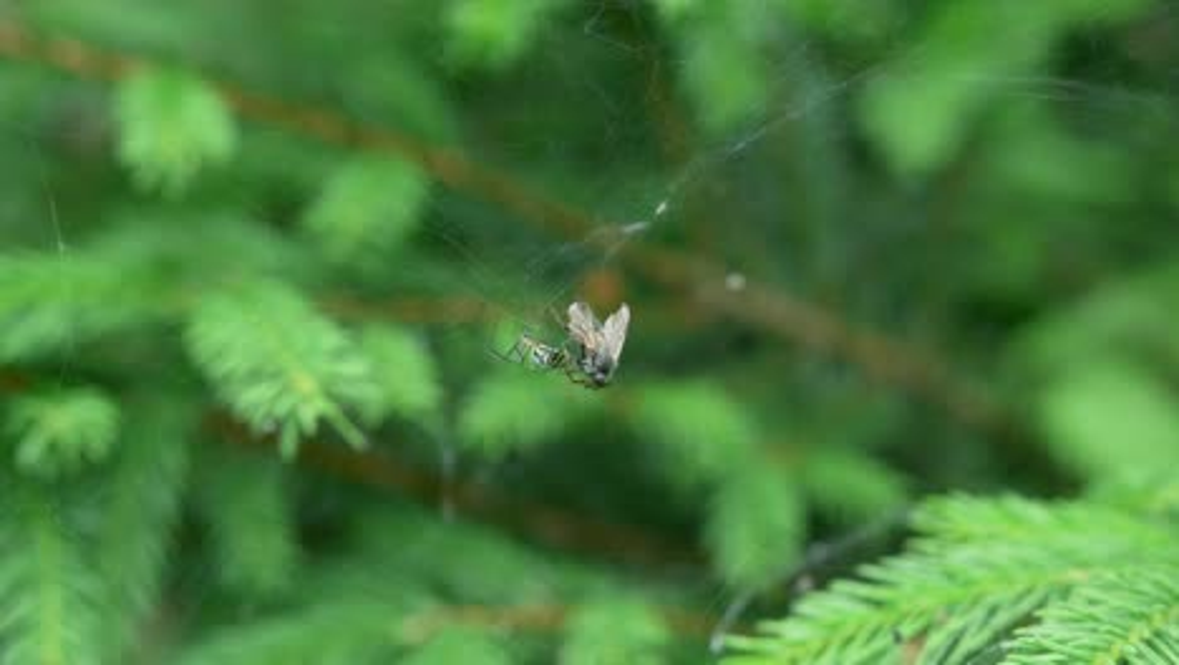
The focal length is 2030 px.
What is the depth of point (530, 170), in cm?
32.0
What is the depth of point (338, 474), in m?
0.312
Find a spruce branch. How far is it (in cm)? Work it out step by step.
Pixel: (280, 363)
Edge pixels: (200, 306), (364, 437)
Size in the image = sqrt((364 - 200)^2 + (437 - 306)^2) = 210 px
Physical size: about 2.7 cm
Depth = focal length * physical size / size in the image = 2030 * 2.7 / 210 = 26.1 cm
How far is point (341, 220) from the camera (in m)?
0.291
